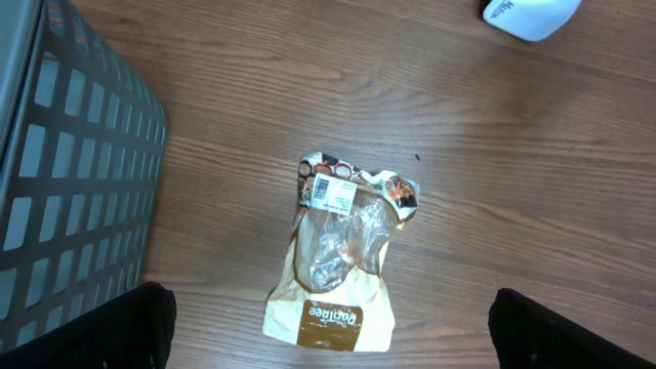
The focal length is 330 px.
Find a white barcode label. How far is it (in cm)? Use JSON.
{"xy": [333, 191], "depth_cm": 37.8}
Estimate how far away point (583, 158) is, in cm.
44.0
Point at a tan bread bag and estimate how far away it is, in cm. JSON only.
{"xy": [329, 309], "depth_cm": 37.4}
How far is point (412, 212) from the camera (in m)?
0.388
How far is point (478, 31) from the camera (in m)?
0.428
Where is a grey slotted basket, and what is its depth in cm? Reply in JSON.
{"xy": [83, 119], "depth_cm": 20.5}
